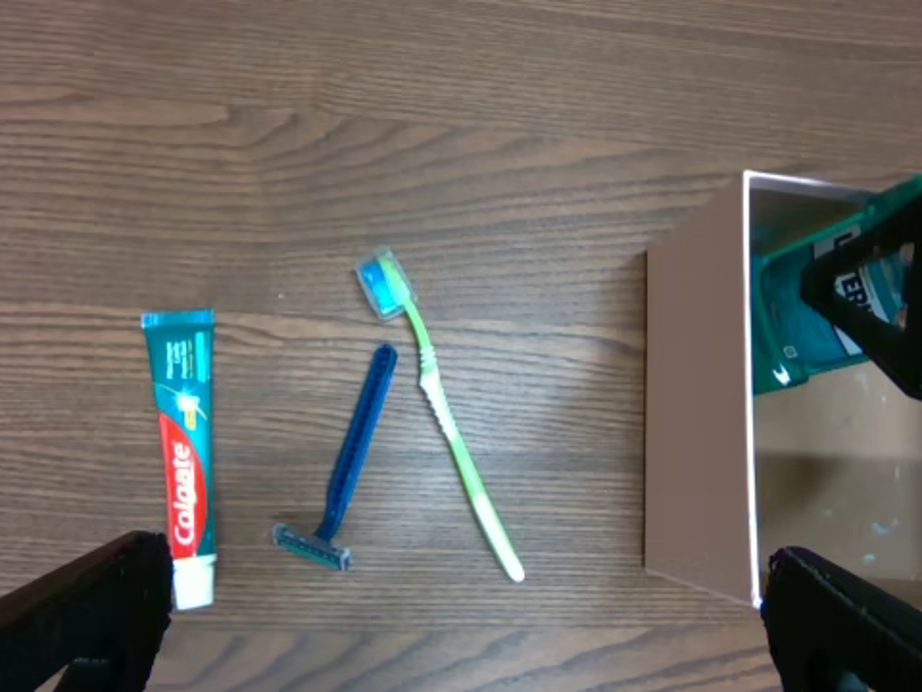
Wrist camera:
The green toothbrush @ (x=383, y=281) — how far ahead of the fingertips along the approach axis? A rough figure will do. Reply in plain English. Depth-wise, along the approach, the green toothbrush @ (x=383, y=281) lies in front of the fingers by 25 centimetres.
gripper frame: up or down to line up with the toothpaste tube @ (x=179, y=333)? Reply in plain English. In the gripper's own frame, pointing straight at the toothpaste tube @ (x=179, y=333) requires the gripper to move down.
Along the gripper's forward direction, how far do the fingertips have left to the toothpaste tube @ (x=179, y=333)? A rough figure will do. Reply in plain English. In the gripper's forward direction, the gap from the tips to the toothpaste tube @ (x=179, y=333) measures 22 centimetres.
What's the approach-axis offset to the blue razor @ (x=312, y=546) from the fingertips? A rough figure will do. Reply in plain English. Only counting the approach direction, the blue razor @ (x=312, y=546) is forward of the fingertip plane by 16 centimetres.
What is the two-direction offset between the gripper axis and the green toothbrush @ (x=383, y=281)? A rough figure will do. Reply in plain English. In the tool frame, pointing the fingers straight at the green toothbrush @ (x=383, y=281) calls for a shift of 4 centimetres left and 4 centimetres down.
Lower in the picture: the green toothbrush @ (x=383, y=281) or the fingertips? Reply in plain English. In the picture, the fingertips appear lower than the green toothbrush @ (x=383, y=281).
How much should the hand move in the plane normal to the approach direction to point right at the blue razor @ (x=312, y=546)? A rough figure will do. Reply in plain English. The in-plane displacement from the gripper axis to the blue razor @ (x=312, y=546) amounts to 8 centimetres left and 15 centimetres down.
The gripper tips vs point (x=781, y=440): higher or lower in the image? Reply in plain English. In the image, the gripper tips appear lower than point (x=781, y=440).
